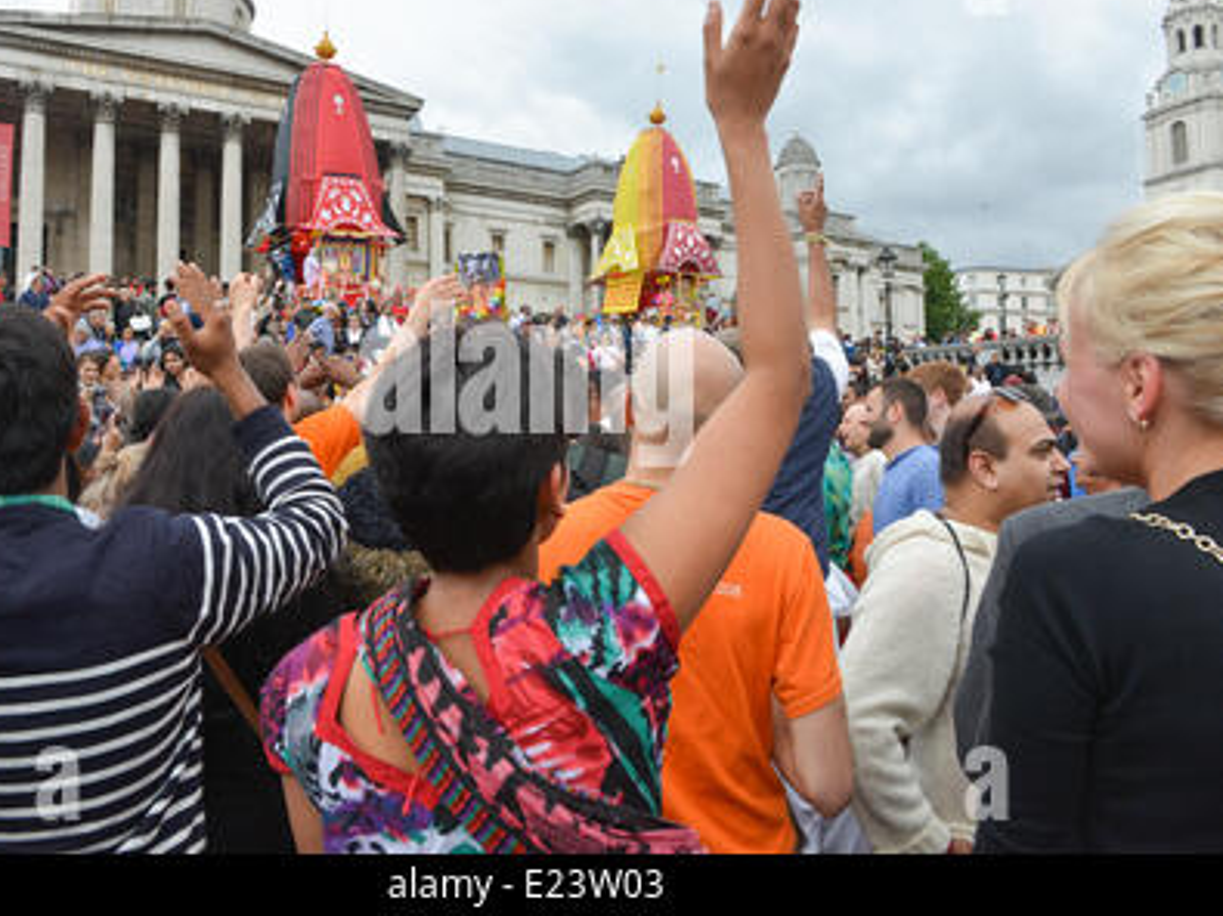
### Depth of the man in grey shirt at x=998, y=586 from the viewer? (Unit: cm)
167.8

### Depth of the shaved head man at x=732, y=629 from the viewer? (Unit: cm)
159.0

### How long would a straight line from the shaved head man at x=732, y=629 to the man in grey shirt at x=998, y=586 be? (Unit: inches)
17.2

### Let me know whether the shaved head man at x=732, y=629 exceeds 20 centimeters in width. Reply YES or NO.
YES

